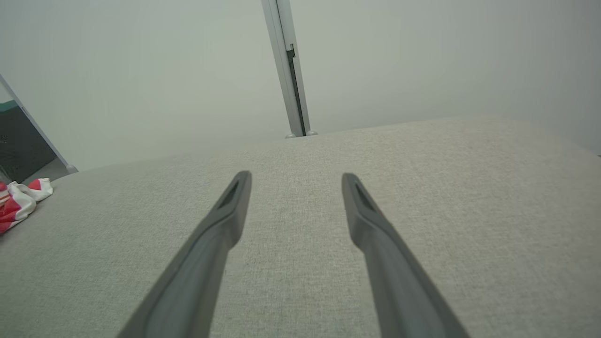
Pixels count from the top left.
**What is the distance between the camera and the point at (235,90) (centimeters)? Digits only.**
69.3

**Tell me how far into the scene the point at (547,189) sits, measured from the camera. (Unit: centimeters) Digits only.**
23.0

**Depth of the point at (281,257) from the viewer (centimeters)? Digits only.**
21.5

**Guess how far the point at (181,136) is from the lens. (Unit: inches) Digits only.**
31.7

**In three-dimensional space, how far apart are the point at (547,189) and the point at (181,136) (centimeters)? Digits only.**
89.9

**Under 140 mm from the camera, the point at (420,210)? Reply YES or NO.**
NO

